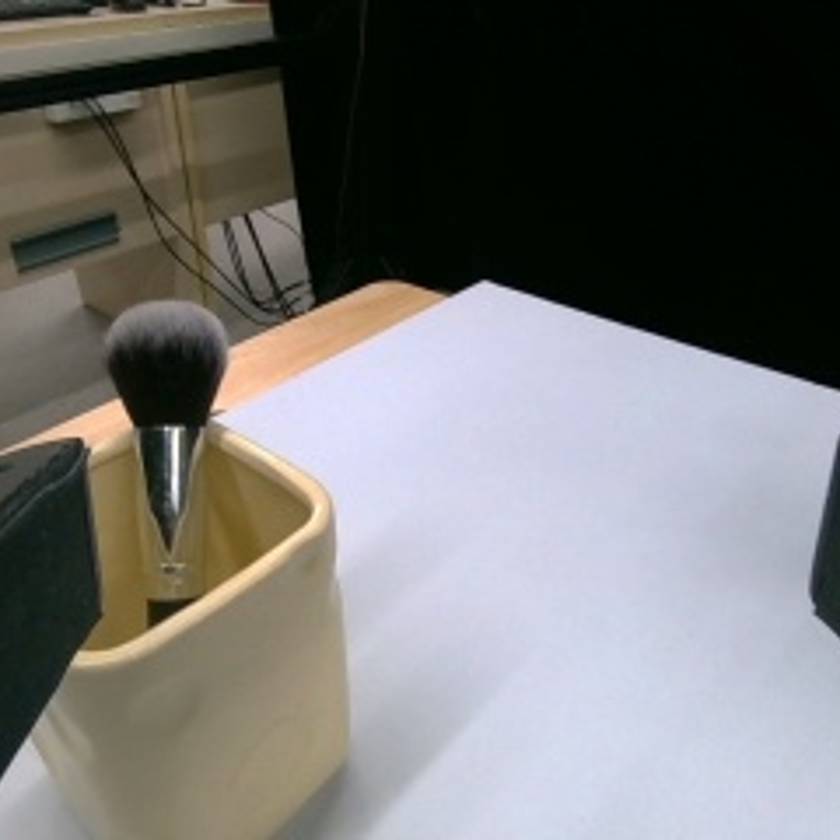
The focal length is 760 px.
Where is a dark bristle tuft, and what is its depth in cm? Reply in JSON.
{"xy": [166, 334], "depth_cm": 21.3}
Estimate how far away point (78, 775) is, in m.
0.197
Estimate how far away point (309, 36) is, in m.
1.233
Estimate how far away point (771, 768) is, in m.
0.250
